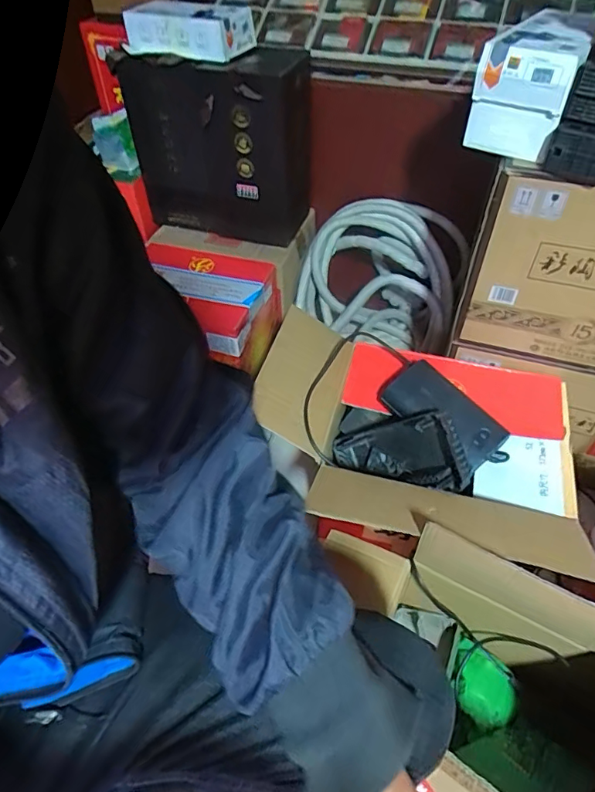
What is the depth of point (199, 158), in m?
1.00
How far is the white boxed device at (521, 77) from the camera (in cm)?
68.6
